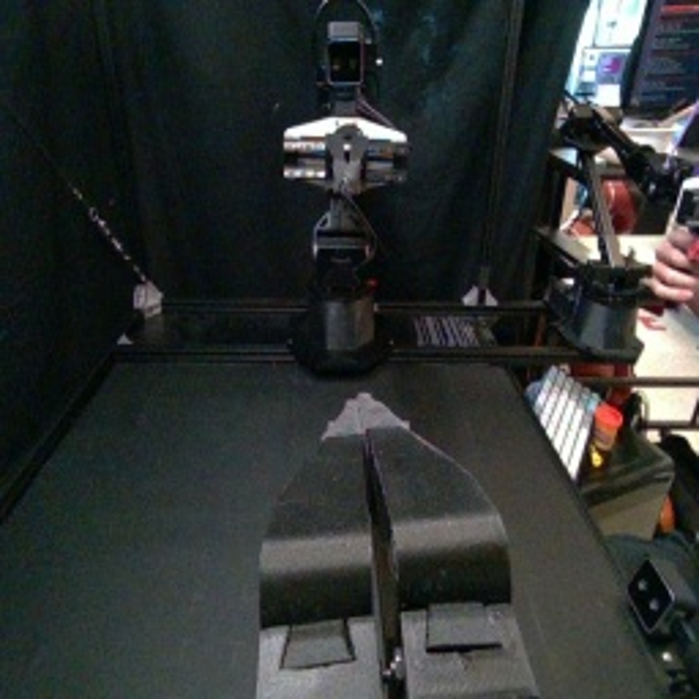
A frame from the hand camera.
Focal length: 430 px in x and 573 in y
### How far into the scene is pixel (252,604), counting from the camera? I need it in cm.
43.0 cm.

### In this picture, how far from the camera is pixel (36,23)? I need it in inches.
26.3 in.

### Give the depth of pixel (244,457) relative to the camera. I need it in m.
0.583 m.

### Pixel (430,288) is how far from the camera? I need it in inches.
40.1 in.

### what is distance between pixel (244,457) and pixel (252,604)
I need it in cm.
18.1 cm.

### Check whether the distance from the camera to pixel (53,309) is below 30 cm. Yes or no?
No.

